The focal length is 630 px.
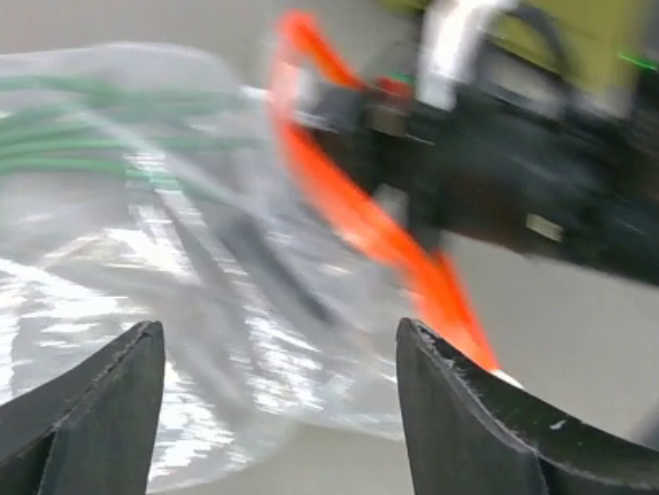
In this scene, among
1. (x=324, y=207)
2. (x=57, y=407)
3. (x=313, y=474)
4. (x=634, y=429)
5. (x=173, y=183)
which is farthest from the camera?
(x=634, y=429)

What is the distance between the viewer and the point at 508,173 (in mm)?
222

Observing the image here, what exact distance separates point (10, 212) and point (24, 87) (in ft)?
0.249

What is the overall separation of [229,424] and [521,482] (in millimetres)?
250

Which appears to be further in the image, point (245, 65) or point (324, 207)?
point (245, 65)

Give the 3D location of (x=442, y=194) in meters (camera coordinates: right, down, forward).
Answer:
(0.040, -0.019, 0.234)

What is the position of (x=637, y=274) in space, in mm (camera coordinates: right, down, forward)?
(103, 9, 219)

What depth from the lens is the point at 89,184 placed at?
12.83 inches

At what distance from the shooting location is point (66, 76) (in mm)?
345

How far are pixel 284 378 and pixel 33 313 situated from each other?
0.129 meters

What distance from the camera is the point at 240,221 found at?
349 millimetres

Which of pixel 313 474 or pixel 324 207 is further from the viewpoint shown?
pixel 313 474

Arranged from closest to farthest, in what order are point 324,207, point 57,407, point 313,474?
point 57,407
point 324,207
point 313,474

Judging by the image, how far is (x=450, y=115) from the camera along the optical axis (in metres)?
0.222

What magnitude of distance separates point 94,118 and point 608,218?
0.867 ft

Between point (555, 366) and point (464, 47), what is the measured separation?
23.3 cm

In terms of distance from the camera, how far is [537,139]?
8.73 inches

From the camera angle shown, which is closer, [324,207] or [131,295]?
[324,207]

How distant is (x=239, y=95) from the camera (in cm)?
38.1

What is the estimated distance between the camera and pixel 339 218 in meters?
0.214

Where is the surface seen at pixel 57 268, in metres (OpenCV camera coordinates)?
(-0.136, 0.010, 0.303)

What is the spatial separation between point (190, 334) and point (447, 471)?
22.9 centimetres

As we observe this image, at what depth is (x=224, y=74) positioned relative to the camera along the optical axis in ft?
1.257
